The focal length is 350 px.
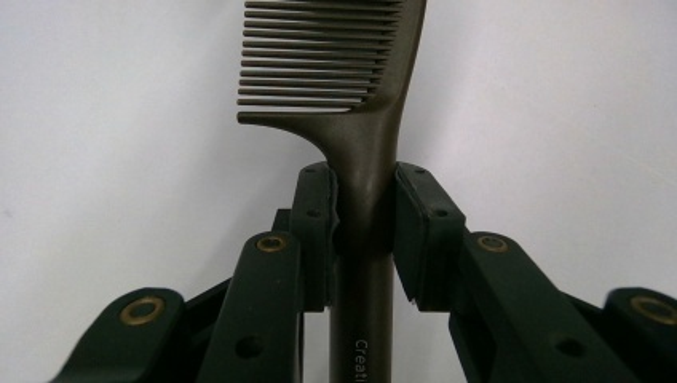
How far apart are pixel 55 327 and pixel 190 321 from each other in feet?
0.359

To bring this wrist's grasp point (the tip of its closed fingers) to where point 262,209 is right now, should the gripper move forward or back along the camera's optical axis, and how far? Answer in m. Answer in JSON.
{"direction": "forward", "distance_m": 0.030}

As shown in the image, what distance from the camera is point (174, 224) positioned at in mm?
139

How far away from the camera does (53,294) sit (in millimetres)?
134

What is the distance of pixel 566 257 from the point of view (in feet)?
0.475

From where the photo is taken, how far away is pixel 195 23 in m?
0.150

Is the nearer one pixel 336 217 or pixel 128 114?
pixel 336 217

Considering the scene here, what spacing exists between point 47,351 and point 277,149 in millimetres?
117

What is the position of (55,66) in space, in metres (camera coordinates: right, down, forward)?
(-0.119, -0.053, 0.144)

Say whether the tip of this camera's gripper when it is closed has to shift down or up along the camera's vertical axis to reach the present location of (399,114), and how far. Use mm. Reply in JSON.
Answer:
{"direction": "up", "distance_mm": 25}

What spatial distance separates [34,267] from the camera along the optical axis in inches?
5.30

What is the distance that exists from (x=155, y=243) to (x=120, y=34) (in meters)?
0.091

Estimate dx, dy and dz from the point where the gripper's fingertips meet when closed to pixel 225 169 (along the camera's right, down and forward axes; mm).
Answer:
(-56, -11, 31)

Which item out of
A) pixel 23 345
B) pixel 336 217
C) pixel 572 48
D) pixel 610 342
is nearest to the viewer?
pixel 610 342

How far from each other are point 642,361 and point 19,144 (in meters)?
0.203

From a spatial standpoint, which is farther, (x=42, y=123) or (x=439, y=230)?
(x=42, y=123)

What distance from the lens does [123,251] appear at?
0.449 feet

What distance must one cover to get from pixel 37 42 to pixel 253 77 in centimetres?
11.7

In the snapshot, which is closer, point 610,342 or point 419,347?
point 610,342

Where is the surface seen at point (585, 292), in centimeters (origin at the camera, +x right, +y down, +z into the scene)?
(10.3, 4.2, 14.3)

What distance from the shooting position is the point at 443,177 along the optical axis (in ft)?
0.480

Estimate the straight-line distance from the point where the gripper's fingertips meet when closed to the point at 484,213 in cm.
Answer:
6.2

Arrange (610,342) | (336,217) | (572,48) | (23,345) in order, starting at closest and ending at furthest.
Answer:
(610,342), (336,217), (23,345), (572,48)

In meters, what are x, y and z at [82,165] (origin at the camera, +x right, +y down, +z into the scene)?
(-0.105, -0.011, 0.140)

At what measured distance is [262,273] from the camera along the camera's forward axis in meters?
0.064

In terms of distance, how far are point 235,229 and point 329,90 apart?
0.236 ft

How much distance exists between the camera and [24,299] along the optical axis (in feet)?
0.437
